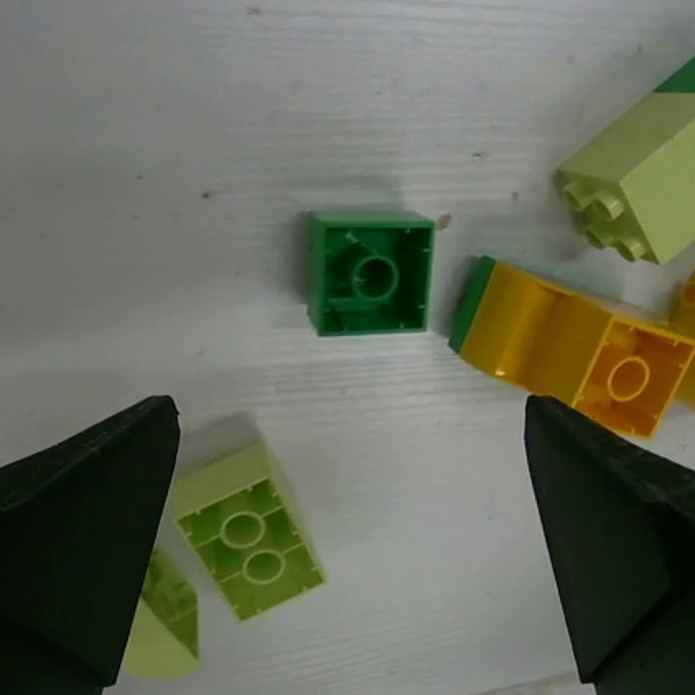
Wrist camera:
Given a maximum fingertip travel of 2 centimeters, is the small dark green square brick near column 373, row 256 out of reach of the gripper?
yes

Determine whether the lime-green studded plastic brick near column 233, row 511 lies to the left or right of the gripper fingers in image coordinates.
left

In the image, going from the lime-green studded plastic brick near column 233, row 511 to the small dark green square brick near column 373, row 256, is the direction up or down?
up

